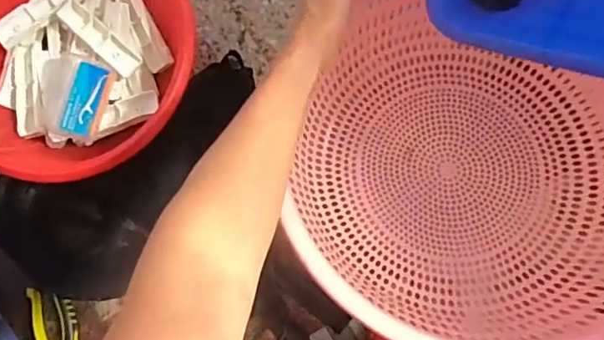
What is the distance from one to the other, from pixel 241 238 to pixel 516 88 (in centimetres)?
44.5

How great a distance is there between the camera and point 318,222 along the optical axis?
604mm

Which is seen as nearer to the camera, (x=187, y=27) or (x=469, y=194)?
(x=187, y=27)

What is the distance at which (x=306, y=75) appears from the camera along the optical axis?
1.441ft

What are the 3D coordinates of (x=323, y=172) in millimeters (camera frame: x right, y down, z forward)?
(23, 3, 631)

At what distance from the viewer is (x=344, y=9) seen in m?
0.454

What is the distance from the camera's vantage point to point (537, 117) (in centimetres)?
65.2

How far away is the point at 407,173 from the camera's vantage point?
0.656 metres

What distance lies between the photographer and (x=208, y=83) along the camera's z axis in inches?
26.41

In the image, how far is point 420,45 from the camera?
0.665 metres

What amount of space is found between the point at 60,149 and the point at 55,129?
35mm

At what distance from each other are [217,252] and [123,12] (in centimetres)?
42.3

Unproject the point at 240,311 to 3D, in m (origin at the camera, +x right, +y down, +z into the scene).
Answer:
(-0.036, 0.082, 0.320)

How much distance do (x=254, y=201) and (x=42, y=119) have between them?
0.371 m

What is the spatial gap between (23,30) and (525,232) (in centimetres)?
63.4

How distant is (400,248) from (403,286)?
4.5 cm

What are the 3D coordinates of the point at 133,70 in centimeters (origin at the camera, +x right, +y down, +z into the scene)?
(-20.2, -11.9, 63.8)

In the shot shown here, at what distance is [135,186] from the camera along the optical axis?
2.182 feet

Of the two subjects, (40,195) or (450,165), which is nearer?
(40,195)

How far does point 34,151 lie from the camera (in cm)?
61.3

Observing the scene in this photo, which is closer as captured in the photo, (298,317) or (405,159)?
(298,317)
